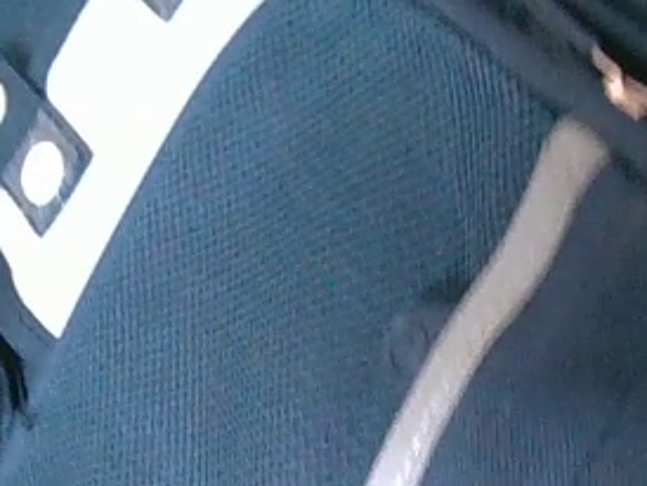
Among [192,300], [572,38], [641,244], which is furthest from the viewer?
[192,300]

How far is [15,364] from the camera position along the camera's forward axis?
9.65 inches

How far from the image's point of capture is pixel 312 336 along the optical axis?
0.162 meters

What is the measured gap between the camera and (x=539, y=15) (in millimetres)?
155

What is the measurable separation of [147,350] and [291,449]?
0.045m

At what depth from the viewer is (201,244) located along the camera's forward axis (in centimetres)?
18.5

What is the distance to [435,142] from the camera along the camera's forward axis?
151mm

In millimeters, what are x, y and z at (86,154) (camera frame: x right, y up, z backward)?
(-55, 20, -232)

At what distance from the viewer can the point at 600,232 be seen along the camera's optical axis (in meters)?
0.124

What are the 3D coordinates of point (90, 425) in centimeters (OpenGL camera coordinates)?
(-4.9, -3.9, -19.9)

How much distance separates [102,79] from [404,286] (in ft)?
0.380

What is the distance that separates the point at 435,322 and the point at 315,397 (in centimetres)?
2.9

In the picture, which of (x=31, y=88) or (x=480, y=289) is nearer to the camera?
(x=480, y=289)

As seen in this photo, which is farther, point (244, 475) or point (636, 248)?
point (244, 475)

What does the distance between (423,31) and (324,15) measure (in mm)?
25

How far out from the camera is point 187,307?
0.185 metres

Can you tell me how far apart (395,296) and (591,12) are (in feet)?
0.186

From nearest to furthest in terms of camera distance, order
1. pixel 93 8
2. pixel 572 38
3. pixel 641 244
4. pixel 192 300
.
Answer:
pixel 641 244
pixel 572 38
pixel 192 300
pixel 93 8

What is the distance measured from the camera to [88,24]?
0.243m

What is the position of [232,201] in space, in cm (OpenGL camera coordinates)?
(-1.7, 0.7, -18.2)

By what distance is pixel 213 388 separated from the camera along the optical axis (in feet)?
0.581

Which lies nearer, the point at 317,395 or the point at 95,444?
the point at 317,395
